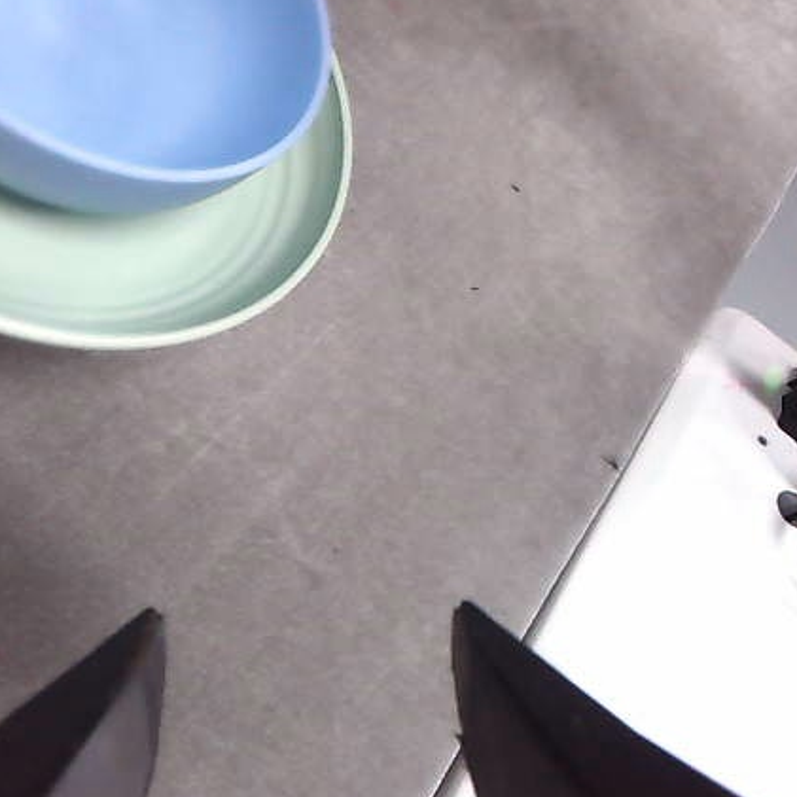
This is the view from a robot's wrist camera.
* **in-plane offset from the gripper axis to the blue bowl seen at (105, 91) (inches):** 3.3 to the left, 3.0 up
* **forward distance from the jaw tips along the approach axis to the blue bowl (inches):** 10.4
